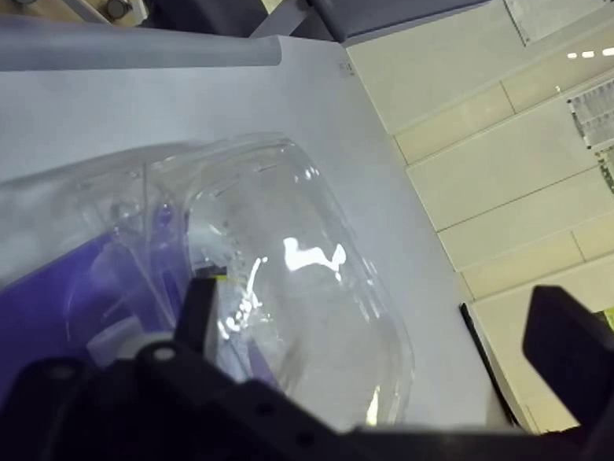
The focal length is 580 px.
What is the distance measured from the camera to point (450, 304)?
84.9 cm

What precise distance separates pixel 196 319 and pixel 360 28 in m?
1.238

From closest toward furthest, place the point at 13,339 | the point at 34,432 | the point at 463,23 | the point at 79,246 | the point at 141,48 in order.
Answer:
1. the point at 34,432
2. the point at 13,339
3. the point at 79,246
4. the point at 141,48
5. the point at 463,23

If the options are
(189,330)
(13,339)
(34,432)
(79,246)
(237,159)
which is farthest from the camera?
(237,159)

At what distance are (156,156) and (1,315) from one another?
145 mm

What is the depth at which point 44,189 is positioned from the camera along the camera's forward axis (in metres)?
0.229

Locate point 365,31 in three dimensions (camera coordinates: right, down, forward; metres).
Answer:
(0.124, -0.433, 1.270)

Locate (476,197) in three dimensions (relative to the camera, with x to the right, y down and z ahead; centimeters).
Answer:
(135.1, -26.7, 473.4)

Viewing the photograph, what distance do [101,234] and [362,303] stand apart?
30.7cm

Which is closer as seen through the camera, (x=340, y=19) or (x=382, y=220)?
(x=382, y=220)

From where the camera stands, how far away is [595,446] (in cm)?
8.7

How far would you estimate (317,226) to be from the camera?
493 mm

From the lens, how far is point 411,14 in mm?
1290

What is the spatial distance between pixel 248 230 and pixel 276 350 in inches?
3.14

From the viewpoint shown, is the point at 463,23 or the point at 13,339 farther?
the point at 463,23

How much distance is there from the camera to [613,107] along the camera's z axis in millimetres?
4435

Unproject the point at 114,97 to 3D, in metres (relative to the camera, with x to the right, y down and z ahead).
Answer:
(-0.102, -0.070, 0.300)

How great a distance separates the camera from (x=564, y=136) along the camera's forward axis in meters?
4.529

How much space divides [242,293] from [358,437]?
250 millimetres

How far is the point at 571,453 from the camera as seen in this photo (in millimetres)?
94

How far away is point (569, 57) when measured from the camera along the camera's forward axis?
441.8 cm

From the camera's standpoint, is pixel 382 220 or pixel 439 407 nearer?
pixel 439 407

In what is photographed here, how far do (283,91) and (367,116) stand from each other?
31.4cm
